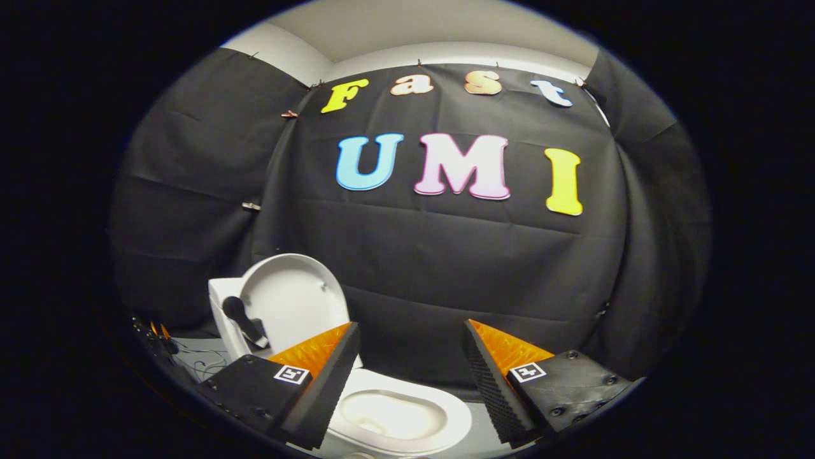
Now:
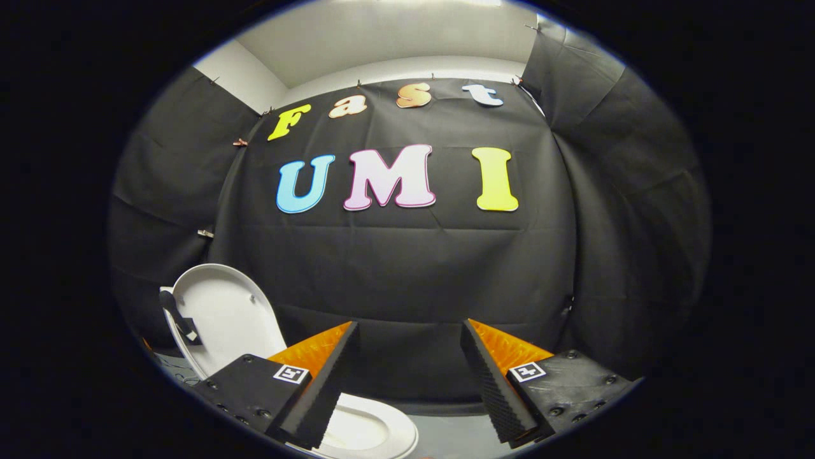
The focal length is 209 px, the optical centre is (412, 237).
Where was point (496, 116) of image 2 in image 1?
[565, 118]
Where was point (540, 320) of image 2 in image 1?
[579, 320]
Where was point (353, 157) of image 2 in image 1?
[424, 139]
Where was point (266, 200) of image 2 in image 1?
[324, 174]
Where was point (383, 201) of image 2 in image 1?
[457, 189]
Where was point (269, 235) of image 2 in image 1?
[327, 211]
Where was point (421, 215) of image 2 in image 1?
[493, 208]
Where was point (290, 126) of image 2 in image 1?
[347, 100]
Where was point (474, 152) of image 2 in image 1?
[546, 151]
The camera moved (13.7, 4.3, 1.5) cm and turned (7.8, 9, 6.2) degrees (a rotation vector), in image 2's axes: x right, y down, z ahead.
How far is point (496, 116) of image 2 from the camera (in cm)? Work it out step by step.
In image 1: (565, 118)
Lens distortion: too large to triangulate
Depth ≈ 77.8 cm
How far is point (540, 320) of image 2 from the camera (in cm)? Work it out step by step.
In image 1: (579, 320)
Lens distortion: too large to triangulate
Depth ≈ 56.4 cm
